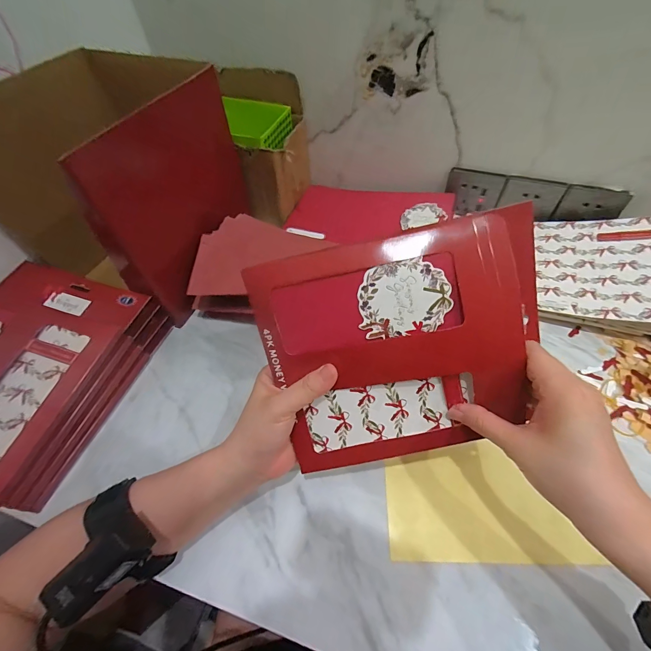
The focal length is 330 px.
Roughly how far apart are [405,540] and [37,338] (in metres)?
0.430

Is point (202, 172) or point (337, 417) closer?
point (337, 417)

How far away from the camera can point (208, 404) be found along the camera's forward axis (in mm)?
403

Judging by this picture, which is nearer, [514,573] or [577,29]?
[514,573]

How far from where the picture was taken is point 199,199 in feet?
1.495

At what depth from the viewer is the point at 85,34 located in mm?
532

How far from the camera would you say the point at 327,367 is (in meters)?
0.270

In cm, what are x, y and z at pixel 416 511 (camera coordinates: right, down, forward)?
(9.2, 18.5, 32.7)

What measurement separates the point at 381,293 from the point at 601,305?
345 mm

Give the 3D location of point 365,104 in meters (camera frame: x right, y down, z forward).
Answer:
(0.062, -0.336, 0.492)

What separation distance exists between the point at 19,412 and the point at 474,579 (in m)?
0.453

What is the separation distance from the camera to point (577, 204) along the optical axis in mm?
484

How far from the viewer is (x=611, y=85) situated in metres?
0.393

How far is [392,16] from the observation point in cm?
40.3

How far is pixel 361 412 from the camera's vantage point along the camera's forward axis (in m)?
0.293

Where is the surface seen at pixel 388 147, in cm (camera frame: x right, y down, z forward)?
(10.5, -29.5, 53.7)

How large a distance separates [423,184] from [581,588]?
556mm

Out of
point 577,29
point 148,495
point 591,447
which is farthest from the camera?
point 577,29

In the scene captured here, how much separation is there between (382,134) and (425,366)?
0.424 m

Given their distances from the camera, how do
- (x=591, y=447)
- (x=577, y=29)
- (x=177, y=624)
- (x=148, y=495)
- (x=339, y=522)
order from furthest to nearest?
(x=177, y=624), (x=577, y=29), (x=339, y=522), (x=148, y=495), (x=591, y=447)

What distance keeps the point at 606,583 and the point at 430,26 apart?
2.011 ft

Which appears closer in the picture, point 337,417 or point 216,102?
point 337,417

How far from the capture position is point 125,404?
401 mm
